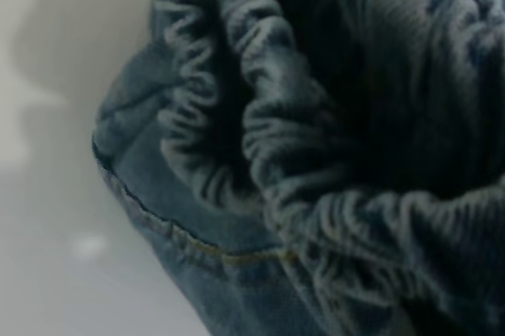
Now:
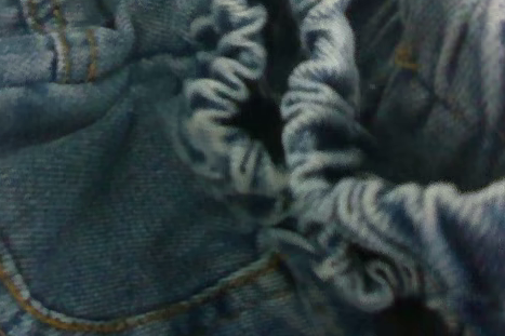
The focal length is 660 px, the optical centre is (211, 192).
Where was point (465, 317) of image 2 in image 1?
on the gripper
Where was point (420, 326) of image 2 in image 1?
on the gripper
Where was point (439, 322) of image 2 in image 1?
on the gripper
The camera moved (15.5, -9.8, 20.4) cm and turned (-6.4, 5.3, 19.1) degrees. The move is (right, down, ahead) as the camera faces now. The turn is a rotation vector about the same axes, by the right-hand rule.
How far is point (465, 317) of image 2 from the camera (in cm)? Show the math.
In image 1: it moves with the camera, so can't triangulate
Depth: about 11.0 cm
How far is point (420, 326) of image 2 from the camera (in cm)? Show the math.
In image 1: it moves with the camera, so can't triangulate
Depth: about 11.1 cm
